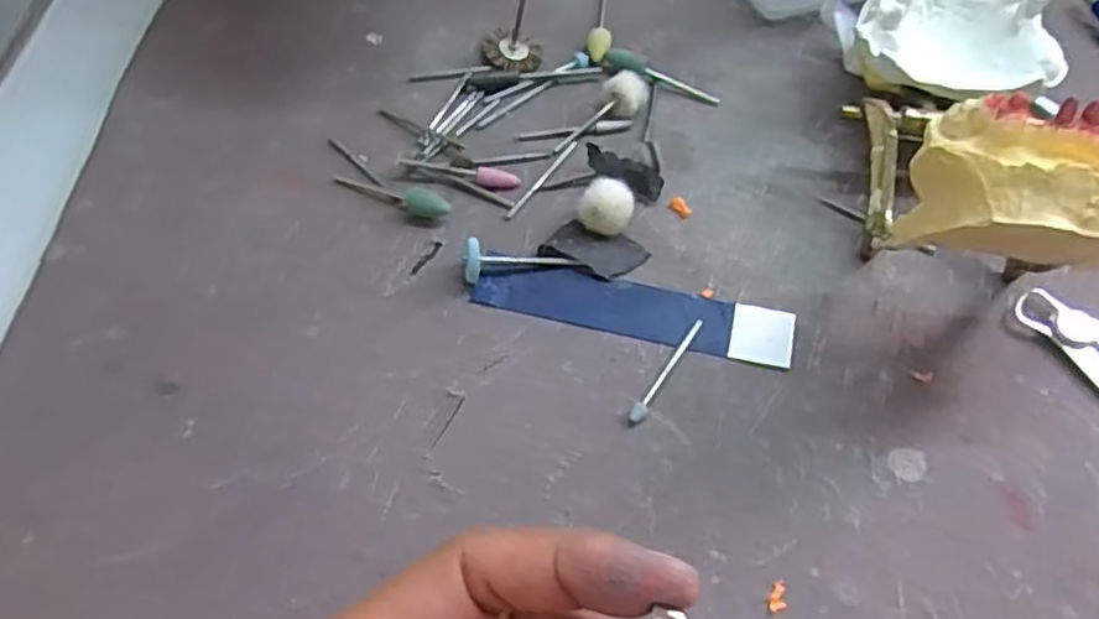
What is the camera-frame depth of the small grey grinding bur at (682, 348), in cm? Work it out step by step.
Opposite edges: (696, 320), (630, 425)
True size across the view ≈ 3.8 cm
Apparent size = √((696 − 630)² + (425 − 320)²) = 124 px
Focal length ≈ 770 px
Distance = focal length × true size / apparent size = 770 × 3.8 / 124 = 23.6 cm
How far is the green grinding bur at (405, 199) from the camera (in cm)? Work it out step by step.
Opposite edges: (335, 176), (442, 219)
True size across the view ≈ 4.1 cm
Apparent size = √((442 − 335)² + (219 − 176)²) = 115 px
Distance = focal length × true size / apparent size = 770 × 4.1 / 115 = 27.5 cm
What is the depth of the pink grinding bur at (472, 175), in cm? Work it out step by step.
Opposite edges: (403, 159), (518, 187)
True size across the view ≈ 4.3 cm
Apparent size = √((518 − 403)² + (187 − 159)²) = 118 px
Distance = focal length × true size / apparent size = 770 × 4.3 / 118 = 28.1 cm
